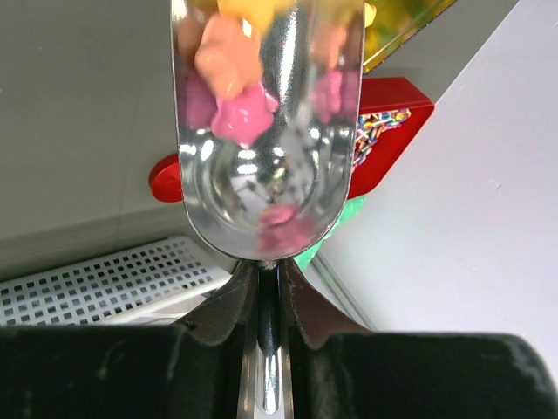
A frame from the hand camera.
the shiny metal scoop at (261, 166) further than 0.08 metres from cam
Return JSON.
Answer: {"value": true}
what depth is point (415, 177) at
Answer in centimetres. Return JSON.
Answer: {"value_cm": 66.2}
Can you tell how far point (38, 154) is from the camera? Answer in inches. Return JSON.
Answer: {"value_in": 10.4}
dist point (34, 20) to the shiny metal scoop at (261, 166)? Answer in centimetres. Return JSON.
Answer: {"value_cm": 19.0}
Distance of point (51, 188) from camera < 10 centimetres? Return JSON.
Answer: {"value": false}
